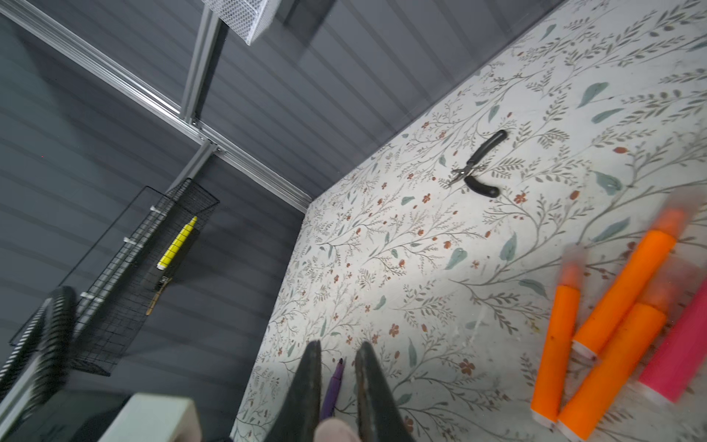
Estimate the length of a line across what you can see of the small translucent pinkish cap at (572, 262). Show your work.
Actual span ≈ 3.8 cm
Opposite edges: (569, 286), (576, 244)
Span in the image = √((576 - 569)² + (286 - 244)²) = 43 px
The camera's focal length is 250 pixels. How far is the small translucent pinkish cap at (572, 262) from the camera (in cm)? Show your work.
Depth = focal length × actual span / span in the image = 250 × 3.8 / 43 = 22.1 cm
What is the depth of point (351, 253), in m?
0.516
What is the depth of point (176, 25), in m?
0.572
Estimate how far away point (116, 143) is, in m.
0.648
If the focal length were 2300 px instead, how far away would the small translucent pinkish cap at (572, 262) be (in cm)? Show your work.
Depth = focal length × actual span / span in the image = 2300 × 3.8 / 43 = 203.3 cm
